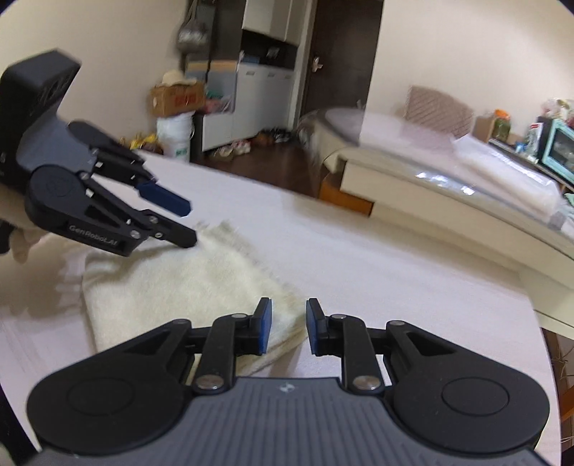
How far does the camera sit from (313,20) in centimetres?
247.7

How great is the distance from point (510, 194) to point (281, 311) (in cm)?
33.4

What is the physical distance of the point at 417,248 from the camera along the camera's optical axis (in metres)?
0.287

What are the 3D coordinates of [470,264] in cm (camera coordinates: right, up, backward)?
(22.6, -2.7, -27.4)

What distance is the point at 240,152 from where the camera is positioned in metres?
2.411

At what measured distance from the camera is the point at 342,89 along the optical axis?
2837mm

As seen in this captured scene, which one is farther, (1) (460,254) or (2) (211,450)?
(1) (460,254)

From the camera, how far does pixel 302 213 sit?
32.1 centimetres

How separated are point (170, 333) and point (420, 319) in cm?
19.3

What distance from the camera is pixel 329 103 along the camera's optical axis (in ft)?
9.820

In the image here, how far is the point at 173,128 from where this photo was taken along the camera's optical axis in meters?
1.755

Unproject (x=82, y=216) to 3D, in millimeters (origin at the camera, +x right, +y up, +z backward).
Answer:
(-124, 16, -125)

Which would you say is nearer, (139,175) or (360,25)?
(139,175)

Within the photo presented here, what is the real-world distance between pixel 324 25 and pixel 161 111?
242.7cm

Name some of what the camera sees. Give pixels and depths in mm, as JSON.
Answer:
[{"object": "dark door", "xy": [341, 53], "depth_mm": 2626}, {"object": "cardboard box", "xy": [178, 98], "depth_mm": 1654}]

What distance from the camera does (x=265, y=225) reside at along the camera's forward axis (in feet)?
0.943

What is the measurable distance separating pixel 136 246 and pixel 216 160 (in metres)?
2.246

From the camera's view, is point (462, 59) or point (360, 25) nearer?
point (462, 59)
